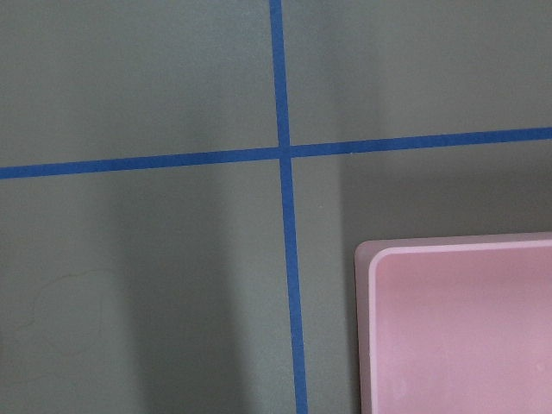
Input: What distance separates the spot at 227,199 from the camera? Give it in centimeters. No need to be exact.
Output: Roughly 34 centimeters
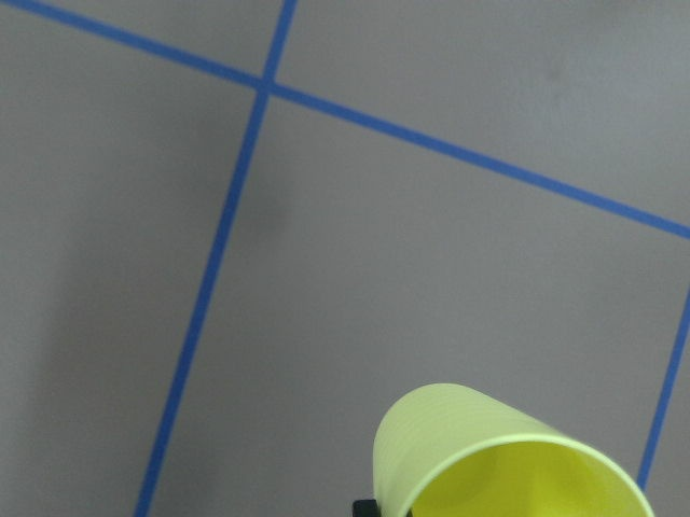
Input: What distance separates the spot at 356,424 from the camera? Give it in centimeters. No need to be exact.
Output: Roughly 39 centimeters
